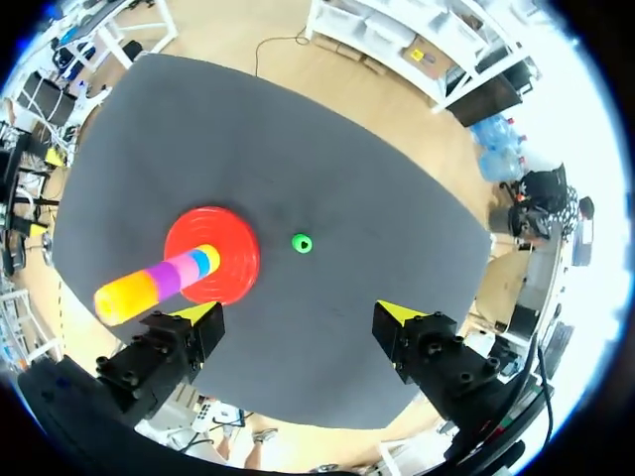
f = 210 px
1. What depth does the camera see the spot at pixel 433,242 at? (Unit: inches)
15.6 in
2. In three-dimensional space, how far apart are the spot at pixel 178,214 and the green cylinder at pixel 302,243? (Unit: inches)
9.0 in
